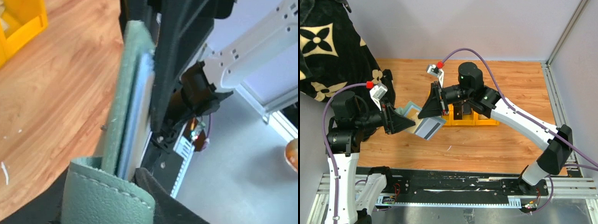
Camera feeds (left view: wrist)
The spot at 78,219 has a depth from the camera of nine centimetres.
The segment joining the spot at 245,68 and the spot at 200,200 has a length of twenty-seven centimetres.
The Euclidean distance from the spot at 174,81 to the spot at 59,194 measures seven centimetres.
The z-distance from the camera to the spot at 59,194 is ten centimetres.
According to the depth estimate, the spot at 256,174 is eighty-one centimetres from the camera.
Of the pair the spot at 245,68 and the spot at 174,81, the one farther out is the spot at 245,68.
